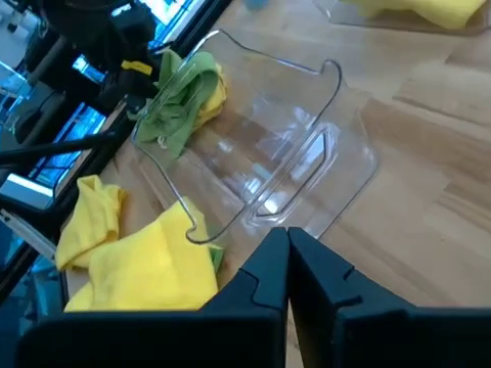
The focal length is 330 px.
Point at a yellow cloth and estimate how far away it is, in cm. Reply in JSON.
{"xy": [90, 230], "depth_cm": 54.2}
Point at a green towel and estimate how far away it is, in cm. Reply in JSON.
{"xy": [167, 124], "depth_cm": 53.3}
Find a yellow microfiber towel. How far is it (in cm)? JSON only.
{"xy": [151, 270], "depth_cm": 34.1}
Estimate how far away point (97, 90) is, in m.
1.09
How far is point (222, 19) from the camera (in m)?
0.68
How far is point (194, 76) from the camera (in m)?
0.49
